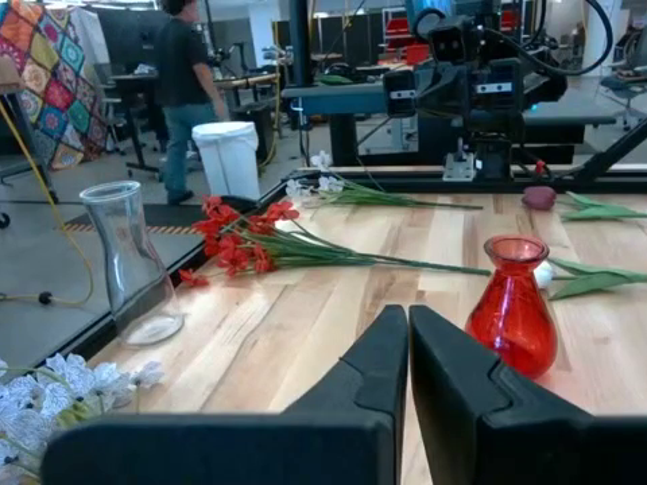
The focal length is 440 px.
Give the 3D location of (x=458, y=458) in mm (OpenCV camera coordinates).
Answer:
(21, 33, 64)

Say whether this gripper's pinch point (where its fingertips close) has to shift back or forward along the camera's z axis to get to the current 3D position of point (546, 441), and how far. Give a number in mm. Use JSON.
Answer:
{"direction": "back", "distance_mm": 69}

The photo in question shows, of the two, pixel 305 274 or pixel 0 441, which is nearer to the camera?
pixel 0 441

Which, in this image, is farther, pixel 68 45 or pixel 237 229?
pixel 68 45

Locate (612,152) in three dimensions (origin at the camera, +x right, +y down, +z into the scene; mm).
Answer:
(438, -136, 616)

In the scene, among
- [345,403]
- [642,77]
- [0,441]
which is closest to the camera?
[345,403]

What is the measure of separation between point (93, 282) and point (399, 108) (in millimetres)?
2363

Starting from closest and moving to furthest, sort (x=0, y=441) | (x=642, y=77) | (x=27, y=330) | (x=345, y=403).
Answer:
(x=345, y=403) < (x=0, y=441) < (x=27, y=330) < (x=642, y=77)

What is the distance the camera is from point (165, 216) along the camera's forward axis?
132.74 inches

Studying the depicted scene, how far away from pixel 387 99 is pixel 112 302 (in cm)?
42.5

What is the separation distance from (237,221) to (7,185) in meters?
4.952

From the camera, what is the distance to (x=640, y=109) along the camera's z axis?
4.568 meters

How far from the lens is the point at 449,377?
0.221 feet

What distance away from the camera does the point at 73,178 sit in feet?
15.471

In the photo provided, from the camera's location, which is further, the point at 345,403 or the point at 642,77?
the point at 642,77

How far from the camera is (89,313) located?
2191mm

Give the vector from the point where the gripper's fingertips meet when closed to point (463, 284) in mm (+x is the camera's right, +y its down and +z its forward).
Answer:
(125, 24, 335)

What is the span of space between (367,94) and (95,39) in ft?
17.497

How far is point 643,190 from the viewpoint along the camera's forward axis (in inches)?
24.30

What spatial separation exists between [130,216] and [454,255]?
343 mm

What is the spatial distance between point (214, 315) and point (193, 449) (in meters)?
0.421

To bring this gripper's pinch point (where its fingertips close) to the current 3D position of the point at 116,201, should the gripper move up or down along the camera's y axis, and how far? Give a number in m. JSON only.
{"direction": "up", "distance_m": 0.051}

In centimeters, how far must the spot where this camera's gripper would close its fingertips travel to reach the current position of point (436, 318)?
1.5

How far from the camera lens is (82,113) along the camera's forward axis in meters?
5.245

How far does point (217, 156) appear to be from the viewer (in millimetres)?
3276

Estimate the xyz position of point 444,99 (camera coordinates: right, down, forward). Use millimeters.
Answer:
(147, -175, 519)

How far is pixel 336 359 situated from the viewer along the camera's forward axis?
359 mm
